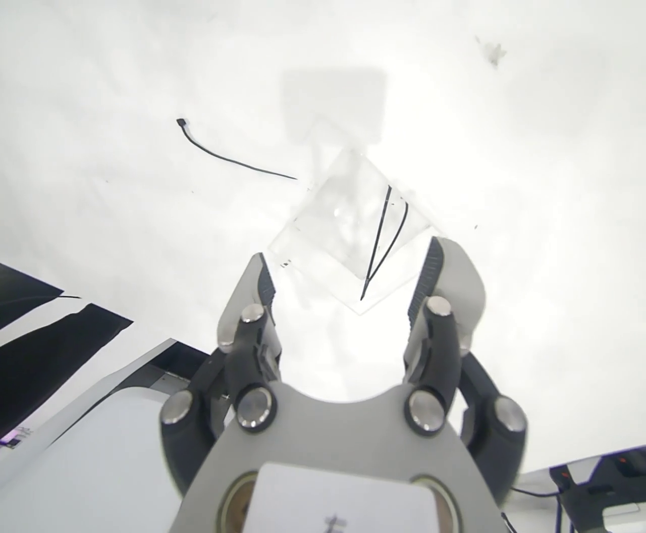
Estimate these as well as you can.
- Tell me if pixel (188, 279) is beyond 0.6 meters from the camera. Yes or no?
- No.
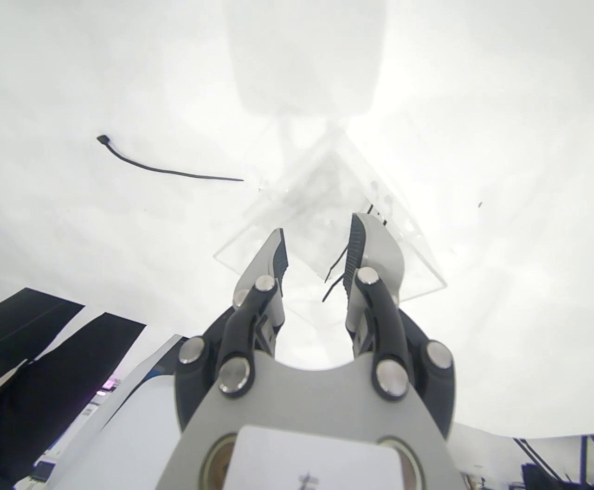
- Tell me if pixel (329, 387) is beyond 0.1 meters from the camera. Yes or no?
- No.
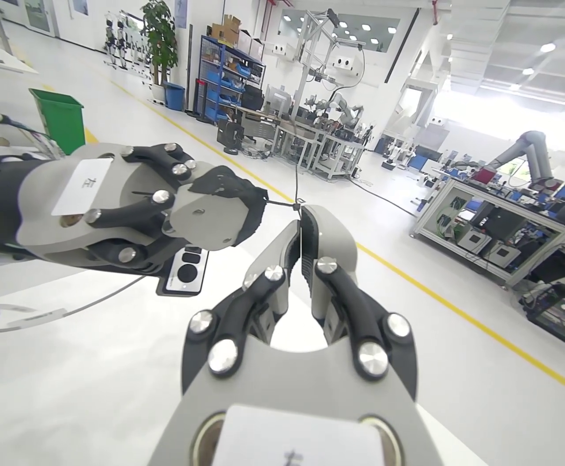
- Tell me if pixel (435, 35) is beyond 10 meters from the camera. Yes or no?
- No.
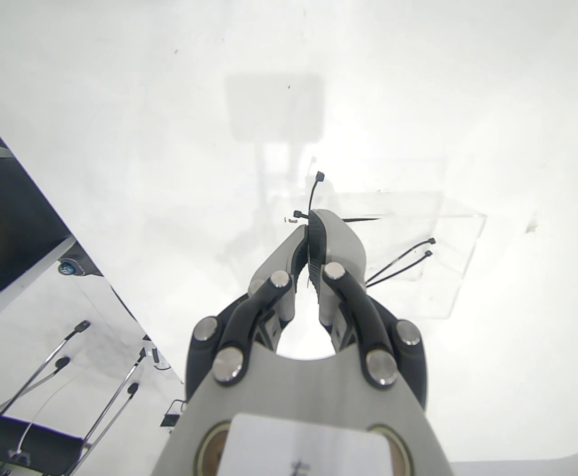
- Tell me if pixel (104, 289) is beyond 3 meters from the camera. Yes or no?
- No.
